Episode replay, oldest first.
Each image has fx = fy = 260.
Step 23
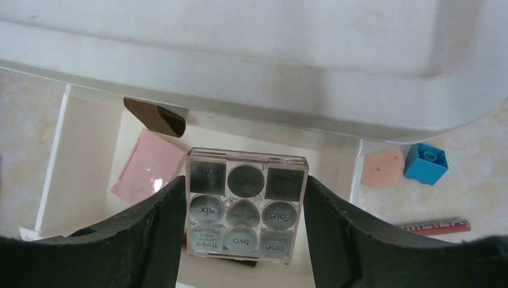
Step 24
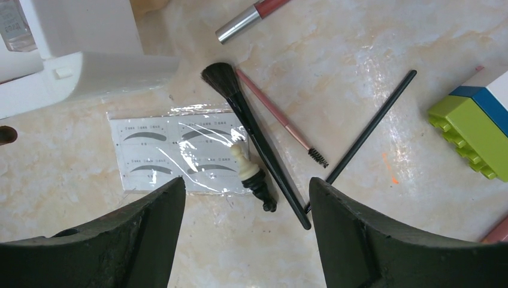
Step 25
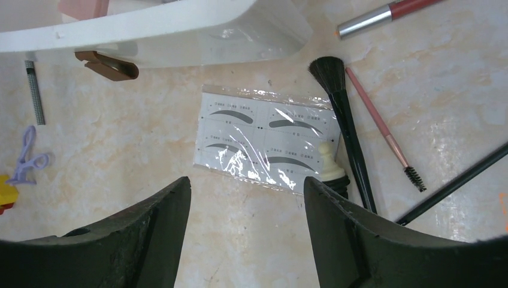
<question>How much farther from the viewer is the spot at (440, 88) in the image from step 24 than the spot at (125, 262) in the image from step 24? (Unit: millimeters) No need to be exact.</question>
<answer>124 millimeters.</answer>
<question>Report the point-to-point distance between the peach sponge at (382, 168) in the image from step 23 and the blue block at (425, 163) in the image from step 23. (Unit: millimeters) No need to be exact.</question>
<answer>43 millimeters.</answer>
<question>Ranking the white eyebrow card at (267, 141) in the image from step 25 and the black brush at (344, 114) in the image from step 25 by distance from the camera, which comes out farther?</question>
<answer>The white eyebrow card.</answer>
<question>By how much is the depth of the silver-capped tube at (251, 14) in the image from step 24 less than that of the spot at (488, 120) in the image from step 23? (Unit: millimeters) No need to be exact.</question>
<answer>84 millimeters.</answer>
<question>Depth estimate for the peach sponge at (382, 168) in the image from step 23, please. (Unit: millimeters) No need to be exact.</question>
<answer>294 millimeters.</answer>
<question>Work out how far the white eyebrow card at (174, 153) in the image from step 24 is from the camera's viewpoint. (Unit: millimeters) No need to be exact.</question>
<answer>269 millimeters.</answer>
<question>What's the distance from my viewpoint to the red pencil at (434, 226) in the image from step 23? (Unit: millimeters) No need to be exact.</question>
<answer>282 millimeters.</answer>
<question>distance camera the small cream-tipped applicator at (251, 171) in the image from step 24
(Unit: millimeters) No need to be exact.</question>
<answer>235 millimeters.</answer>
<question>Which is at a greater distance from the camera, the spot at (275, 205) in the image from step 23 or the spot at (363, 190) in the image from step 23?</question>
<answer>The spot at (363, 190) in the image from step 23.</answer>
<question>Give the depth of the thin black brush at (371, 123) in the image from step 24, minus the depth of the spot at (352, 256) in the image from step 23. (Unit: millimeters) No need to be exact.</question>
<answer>141 millimeters.</answer>
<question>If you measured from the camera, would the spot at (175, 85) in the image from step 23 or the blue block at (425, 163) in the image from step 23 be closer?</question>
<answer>The spot at (175, 85) in the image from step 23.</answer>
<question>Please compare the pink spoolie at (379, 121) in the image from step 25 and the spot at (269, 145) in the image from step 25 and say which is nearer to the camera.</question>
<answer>The pink spoolie at (379, 121) in the image from step 25.</answer>
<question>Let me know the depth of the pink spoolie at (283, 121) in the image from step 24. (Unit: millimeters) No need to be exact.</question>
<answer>231 millimeters.</answer>
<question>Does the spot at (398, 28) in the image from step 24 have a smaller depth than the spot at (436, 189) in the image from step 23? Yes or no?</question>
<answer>Yes.</answer>
